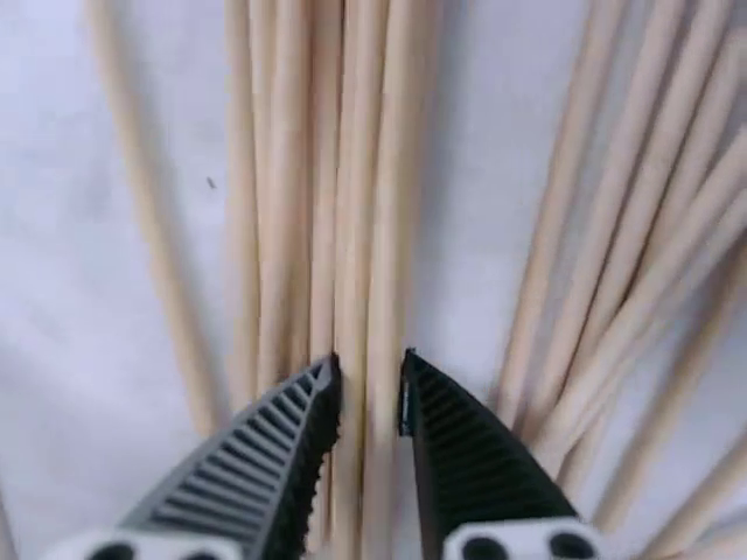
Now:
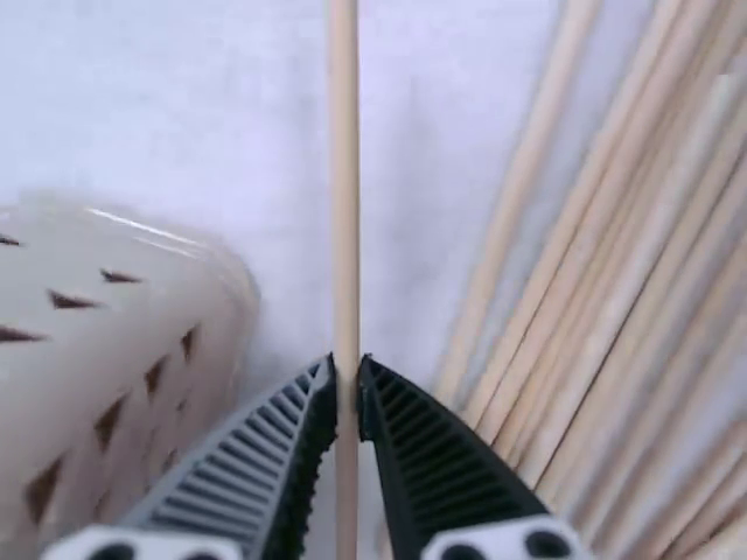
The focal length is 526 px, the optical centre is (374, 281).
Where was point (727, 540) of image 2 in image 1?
[565, 435]
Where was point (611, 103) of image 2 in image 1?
out of view
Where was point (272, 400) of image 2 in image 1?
on the gripper
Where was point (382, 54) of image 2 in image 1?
out of view
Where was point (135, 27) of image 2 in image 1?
out of view
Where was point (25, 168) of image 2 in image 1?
out of view
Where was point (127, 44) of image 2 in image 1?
out of view
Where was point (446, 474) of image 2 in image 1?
on the gripper
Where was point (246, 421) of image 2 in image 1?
on the gripper
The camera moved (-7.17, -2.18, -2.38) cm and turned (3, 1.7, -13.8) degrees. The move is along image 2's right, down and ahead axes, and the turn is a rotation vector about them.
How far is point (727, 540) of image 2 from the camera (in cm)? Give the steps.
In image 1: (565, 435)
Lens distortion: small
With the camera's turn undone = (565, 435) rotated by (-3, -1.7, 13.8) degrees = (505, 504)
Parallax in x = 505 − 727 = -222 px
Pixels from centre = 505 − 374 = 131 px
Depth = (focal length × move right − pixels from centre × move ahead) / parallax = (526 × (-7.17) − 131 × (-2.38)) / (-222) = (-3771.42 − (-311.78)) / (-222) = -3459.64 / (-222) = 15.6 cm
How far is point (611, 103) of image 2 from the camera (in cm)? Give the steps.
In image 1: out of view, so can't triangulate
Depth by eye ≈ 12.0 cm
